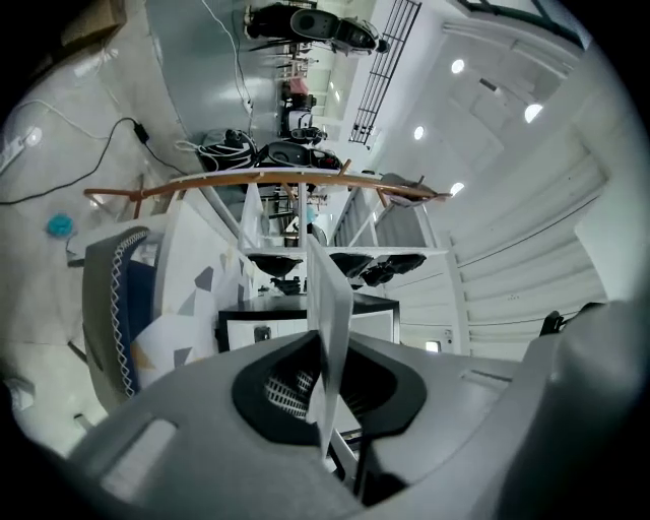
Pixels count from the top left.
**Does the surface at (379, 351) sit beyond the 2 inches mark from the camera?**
yes

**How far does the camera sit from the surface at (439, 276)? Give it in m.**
1.92

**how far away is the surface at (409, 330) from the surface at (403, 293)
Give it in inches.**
29

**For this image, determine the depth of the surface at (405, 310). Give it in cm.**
267

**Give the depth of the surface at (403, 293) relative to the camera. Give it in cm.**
276

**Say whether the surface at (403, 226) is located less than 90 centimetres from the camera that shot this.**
no

